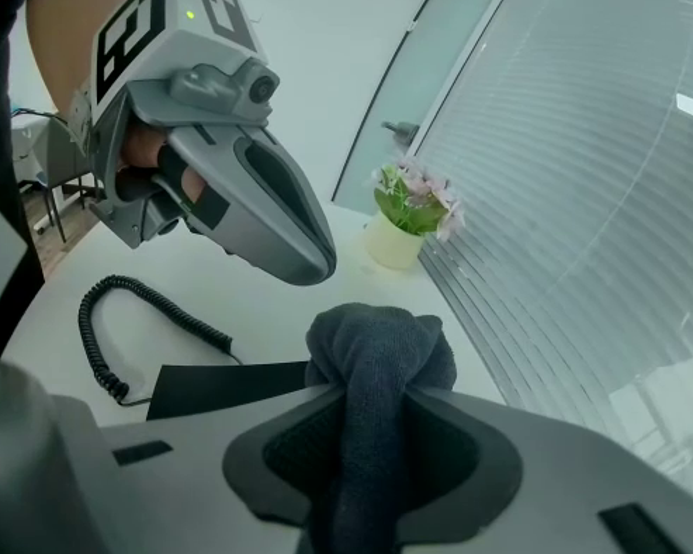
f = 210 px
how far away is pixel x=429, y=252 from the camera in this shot 48.7 cm
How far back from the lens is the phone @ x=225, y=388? 12.0 cm
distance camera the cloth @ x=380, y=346 10.1 cm
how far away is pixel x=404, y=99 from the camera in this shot 80.6 cm
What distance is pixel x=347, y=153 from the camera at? 139.1 cm
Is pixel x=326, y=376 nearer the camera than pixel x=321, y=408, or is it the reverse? Pixel x=321, y=408
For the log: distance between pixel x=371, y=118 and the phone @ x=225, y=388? 154.0 cm
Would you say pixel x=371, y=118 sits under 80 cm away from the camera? No
